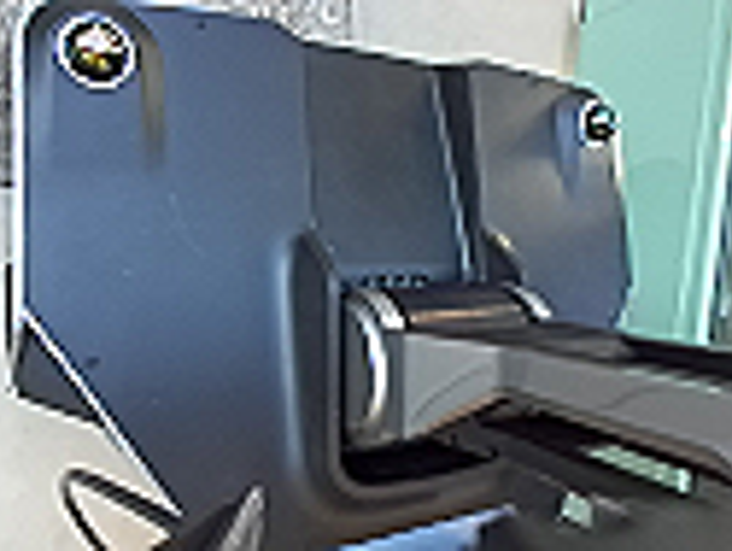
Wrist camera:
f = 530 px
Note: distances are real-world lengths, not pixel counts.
Please determine how far apart the point at (43, 460) and the point at (389, 196) are.

21.5 inches

Does the point at (14, 501) or the point at (617, 73) sit farther from the camera?

The point at (617, 73)

I want to know how far the point at (401, 202) is from the camera.

21.8 inches

Not the pixel distance, the real one: how far is the point at (401, 202) from the point at (617, 73)?

24.6 inches

Find the depth of the point at (389, 196).

21.6 inches

Along the optical axis, what's the offset from the point at (547, 378) to the point at (284, 120)?

7.0 inches

